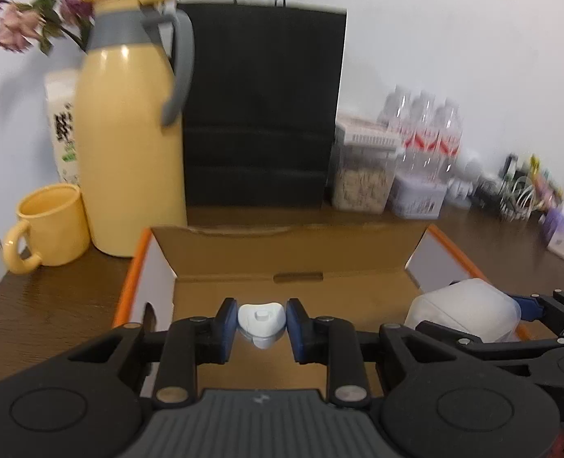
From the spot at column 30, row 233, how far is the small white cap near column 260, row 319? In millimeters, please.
331
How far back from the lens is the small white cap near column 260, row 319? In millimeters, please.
126
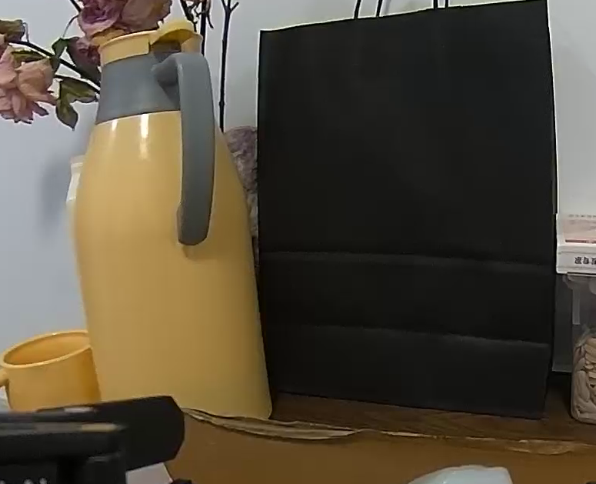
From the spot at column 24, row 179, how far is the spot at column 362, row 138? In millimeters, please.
598
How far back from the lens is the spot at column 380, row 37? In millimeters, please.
445
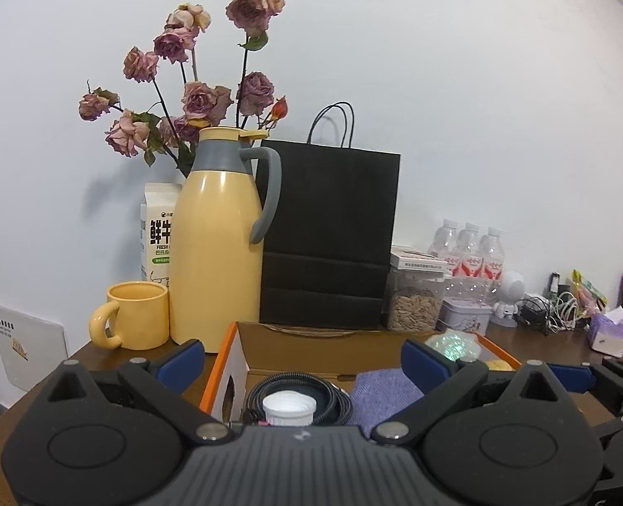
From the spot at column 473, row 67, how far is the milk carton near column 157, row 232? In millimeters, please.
807
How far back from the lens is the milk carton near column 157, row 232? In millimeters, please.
455
